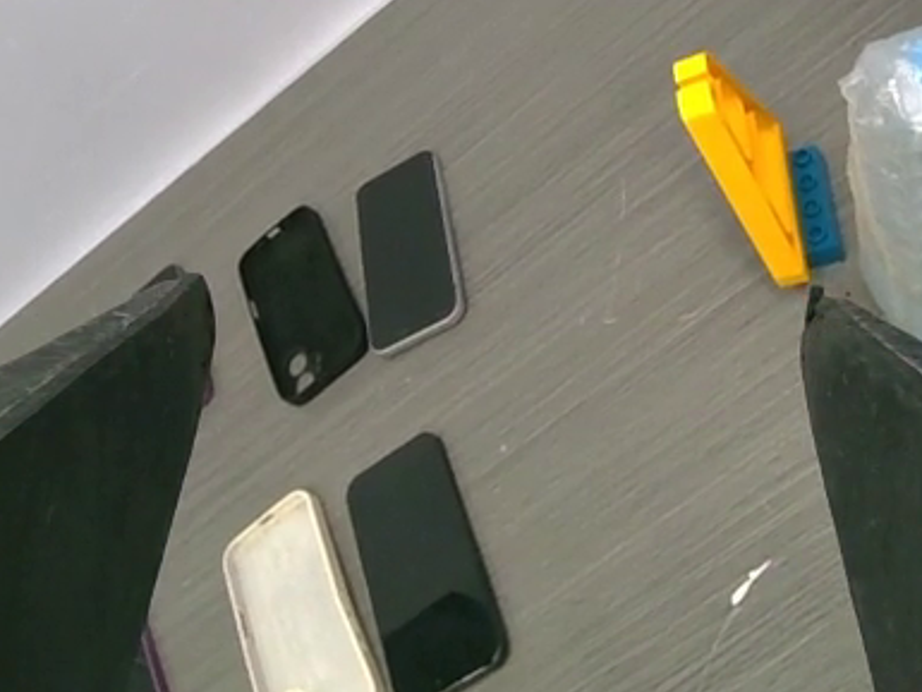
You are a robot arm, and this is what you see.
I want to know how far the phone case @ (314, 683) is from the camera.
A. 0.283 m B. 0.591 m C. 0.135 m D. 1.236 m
B
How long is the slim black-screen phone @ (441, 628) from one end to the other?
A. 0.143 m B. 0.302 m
A
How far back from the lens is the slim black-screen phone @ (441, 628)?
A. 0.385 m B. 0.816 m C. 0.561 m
C
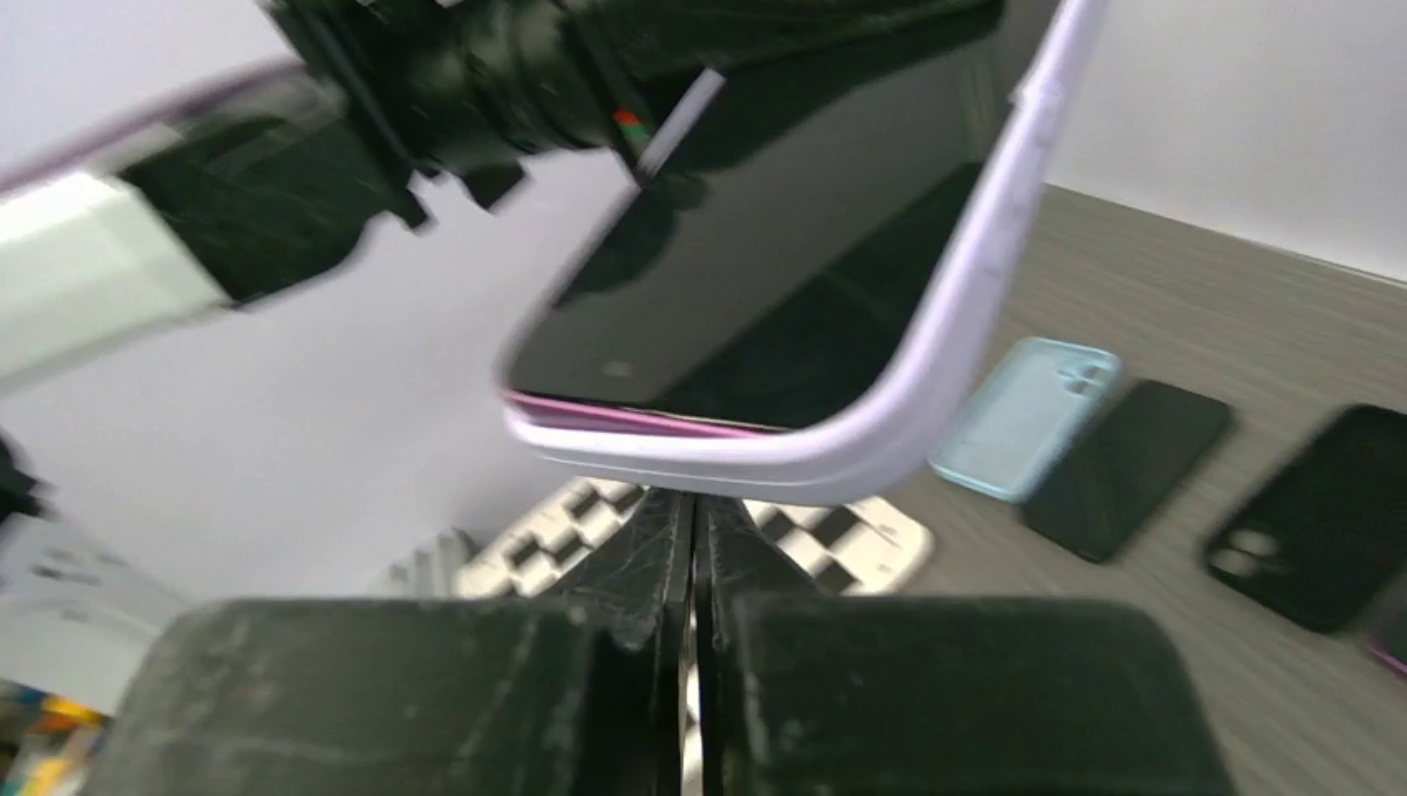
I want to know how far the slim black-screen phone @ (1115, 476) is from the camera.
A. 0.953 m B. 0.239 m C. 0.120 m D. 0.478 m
D
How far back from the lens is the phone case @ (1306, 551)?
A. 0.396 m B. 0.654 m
A
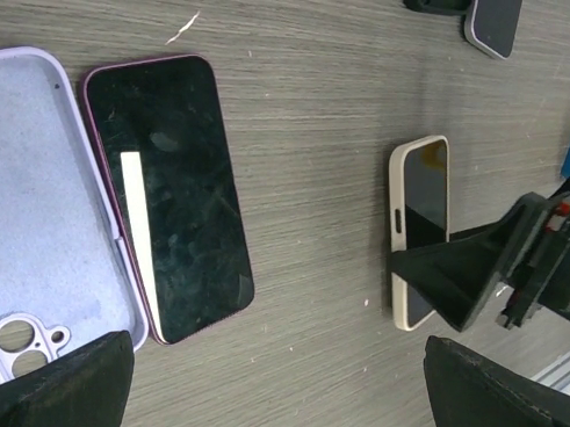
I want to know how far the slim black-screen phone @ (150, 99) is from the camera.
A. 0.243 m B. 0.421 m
A
